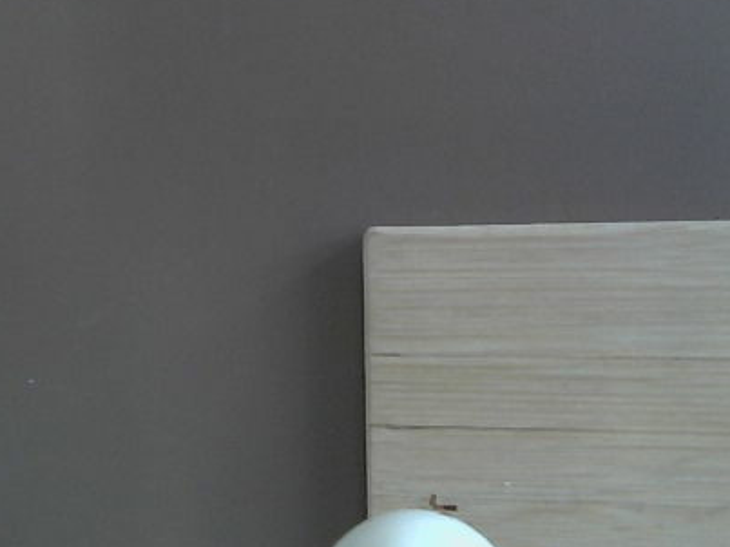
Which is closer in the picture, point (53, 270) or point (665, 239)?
point (665, 239)

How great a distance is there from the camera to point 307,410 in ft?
0.974

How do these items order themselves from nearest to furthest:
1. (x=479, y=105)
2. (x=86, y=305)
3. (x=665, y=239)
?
(x=665, y=239)
(x=479, y=105)
(x=86, y=305)

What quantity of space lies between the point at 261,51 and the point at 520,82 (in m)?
0.091

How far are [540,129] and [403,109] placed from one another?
47mm

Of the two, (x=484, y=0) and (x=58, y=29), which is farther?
(x=58, y=29)

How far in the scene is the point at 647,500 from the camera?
26.4cm

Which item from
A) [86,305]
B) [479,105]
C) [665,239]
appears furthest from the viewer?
[86,305]

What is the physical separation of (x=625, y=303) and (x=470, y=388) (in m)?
0.055

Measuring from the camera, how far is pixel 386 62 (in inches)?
11.21

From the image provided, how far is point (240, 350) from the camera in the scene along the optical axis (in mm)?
299

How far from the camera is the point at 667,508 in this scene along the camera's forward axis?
26.3cm

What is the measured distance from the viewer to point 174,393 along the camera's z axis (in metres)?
0.304

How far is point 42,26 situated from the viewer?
0.990 ft

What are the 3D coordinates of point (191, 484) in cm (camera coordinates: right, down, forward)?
(-6.2, 7.5, 30.5)

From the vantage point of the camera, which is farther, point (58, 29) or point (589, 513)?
point (58, 29)

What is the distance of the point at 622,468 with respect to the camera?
26.5 centimetres

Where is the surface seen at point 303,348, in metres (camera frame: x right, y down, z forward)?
(-0.022, 0.026, 0.295)

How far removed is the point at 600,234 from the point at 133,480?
0.610ft

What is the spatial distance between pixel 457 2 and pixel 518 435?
5.69 inches

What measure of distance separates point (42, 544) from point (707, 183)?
26.8 centimetres

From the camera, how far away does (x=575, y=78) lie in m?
0.276

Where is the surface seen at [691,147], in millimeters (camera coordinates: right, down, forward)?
(106, -41, 272)
